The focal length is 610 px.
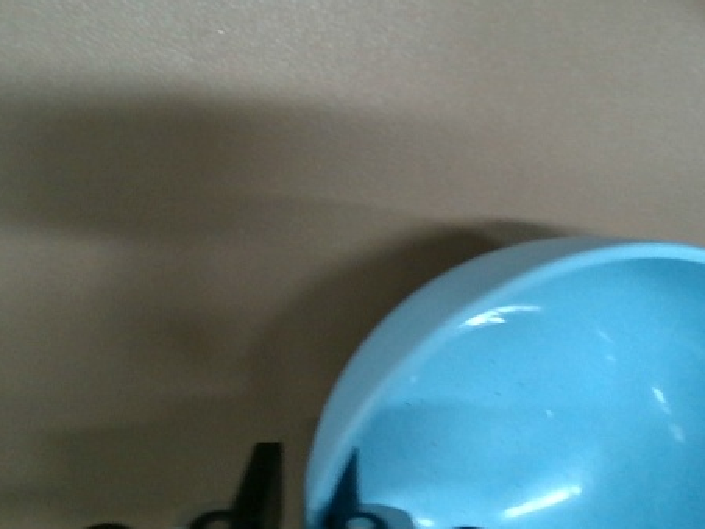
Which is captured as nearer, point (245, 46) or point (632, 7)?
point (245, 46)

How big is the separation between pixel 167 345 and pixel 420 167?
0.265 ft

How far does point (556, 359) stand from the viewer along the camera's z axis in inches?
6.69

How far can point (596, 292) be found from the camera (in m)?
0.161

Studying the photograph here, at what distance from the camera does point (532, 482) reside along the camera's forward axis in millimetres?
182

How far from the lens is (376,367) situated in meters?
0.136

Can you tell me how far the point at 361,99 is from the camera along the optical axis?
0.150 meters

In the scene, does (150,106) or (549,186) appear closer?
(150,106)

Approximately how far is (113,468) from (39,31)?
11.2 cm

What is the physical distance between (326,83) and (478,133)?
0.043 meters

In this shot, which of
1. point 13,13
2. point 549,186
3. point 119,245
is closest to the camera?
point 13,13

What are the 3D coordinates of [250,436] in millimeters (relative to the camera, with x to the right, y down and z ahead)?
(-29, 48, 171)

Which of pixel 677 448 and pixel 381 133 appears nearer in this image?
pixel 381 133

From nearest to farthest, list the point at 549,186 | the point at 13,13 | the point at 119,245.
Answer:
the point at 13,13 → the point at 119,245 → the point at 549,186

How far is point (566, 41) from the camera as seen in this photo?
0.159 m

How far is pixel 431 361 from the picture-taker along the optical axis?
16.3cm

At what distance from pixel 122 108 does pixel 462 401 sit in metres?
0.116

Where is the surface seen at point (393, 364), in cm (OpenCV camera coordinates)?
(0.9, 2.1, 12.9)

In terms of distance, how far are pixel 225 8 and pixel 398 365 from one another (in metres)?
0.089

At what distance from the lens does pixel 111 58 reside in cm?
13.3

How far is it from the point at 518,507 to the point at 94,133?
157mm

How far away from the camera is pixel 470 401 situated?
6.69 inches

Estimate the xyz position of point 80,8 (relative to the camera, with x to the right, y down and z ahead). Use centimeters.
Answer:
(-5.9, -5.6, 12.9)
